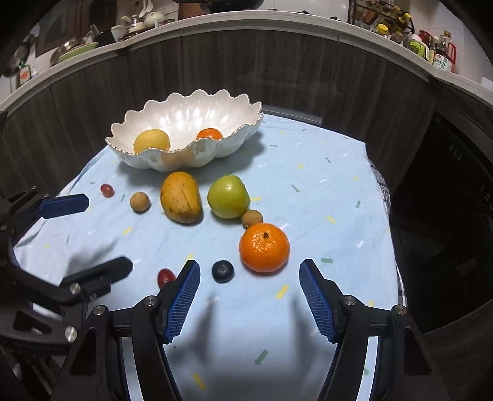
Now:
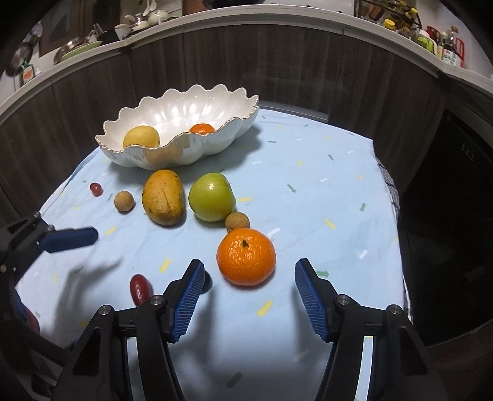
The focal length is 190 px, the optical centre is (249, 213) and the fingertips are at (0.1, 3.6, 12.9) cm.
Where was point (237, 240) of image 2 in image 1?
[258, 233]
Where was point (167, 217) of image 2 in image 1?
[188, 215]
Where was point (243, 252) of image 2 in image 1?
[265, 242]
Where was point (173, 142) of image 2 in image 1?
[191, 147]
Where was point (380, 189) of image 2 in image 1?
[373, 188]
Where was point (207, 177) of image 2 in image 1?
[226, 179]
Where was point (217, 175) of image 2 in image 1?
[235, 177]
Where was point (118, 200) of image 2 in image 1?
[134, 201]
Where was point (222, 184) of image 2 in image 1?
[239, 186]
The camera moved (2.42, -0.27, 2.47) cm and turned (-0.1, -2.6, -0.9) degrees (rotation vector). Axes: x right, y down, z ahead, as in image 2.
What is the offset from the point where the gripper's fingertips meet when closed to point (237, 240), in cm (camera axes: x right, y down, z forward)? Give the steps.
In image 1: (258, 233)
Lens distortion: small
Corrected for the turn = (258, 233) rotated by (0.1, 2.6, 0.9) degrees = (266, 233)
Parallax in x = 266 - 237 = 29 px
Pixels from centre = 266 - 249 = 17 px
Depth = (focal length * move right - pixels from centre * move ahead) / parallax = (190 * 2.42 - 17 * 2.47) / 29 = (459.8 - 41.99) / 29 = 417.81 / 29 = 14.4 cm
Right of the camera = (x - centre x) * depth / focal length = (237 - 249) * 14.4 / 190 = -0.9 cm
Down from the camera = (y - centre y) * depth / focal length = (240 - 213) * 14.4 / 190 = 2.0 cm
Offset = (right, down, depth) - fingertips = (-0.9, 2.0, 14.4) - (0.1, 3.6, 12.9) = (-1.0, -1.6, 1.5) cm
Between the fingers? no
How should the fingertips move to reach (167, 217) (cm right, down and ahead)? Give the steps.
In image 1: (188, 215)
Lens distortion: too large to triangulate
Depth ≈ 17.8 cm
Right of the camera ≈ -8.2 cm
Down from the camera ≈ 0.4 cm
Offset = (right, down, depth) - fingertips = (-8.2, 0.4, 17.8) - (0.1, 3.6, 12.9) = (-8.3, -3.2, 4.9) cm
Between the fingers? no
